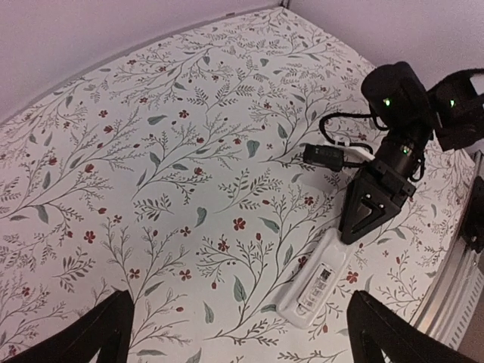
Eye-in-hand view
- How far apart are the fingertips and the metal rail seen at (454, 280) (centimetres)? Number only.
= 44.0
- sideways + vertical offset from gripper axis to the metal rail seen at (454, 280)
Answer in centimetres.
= right by 36.3; down by 20.1
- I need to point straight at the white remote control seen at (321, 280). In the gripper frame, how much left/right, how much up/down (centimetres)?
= right by 9.9; down by 14.8
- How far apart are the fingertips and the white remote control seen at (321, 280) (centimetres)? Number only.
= 23.1
